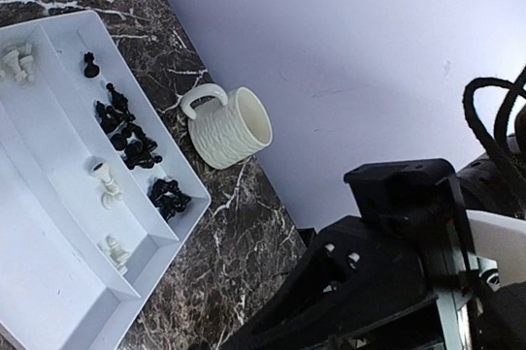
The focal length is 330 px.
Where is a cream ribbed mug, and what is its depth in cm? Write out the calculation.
Location: (229, 129)
Opposite edges: (207, 83), (244, 157)
Size in the image = √((244 - 207)² + (157 - 83)²) = 83 px
Actual size ≈ 11.3 cm
Distance = focal length × actual size / size in the image = 330 × 11.3 / 83 = 44.9 cm
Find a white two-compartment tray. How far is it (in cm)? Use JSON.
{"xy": [35, 270], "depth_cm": 21.1}
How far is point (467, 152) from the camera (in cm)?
57.6
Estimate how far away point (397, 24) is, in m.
0.52
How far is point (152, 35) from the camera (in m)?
0.45
